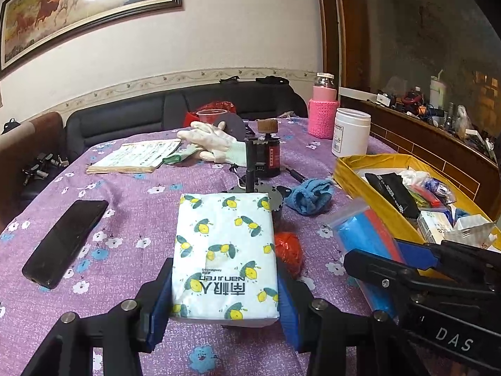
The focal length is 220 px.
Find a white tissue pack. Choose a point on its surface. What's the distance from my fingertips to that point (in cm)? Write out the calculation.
Where the fingertips would meet: at (223, 262), depth ≈ 13.1 cm
White tissue pack: at (225, 258), depth ≈ 10.4 cm
Ahead = object depth - fingertip depth = 10.4 - 13.1 = -2.7 cm
Right of the fingertips ≈ 0.1 cm
Down from the fingertips ≈ -0.9 cm
Distance = √(ahead² + right² + down²) = √((-2.7)² + 0.1² + (-0.9)²) = 2.8 cm
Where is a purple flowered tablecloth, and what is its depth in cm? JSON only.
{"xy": [120, 188], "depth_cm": 35.2}
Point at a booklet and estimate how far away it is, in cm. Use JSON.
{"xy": [141, 158], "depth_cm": 46.6}
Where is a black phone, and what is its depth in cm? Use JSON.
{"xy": [65, 240], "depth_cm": 22.7}
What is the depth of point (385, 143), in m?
0.896
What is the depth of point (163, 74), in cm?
140.5
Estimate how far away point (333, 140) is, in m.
0.429
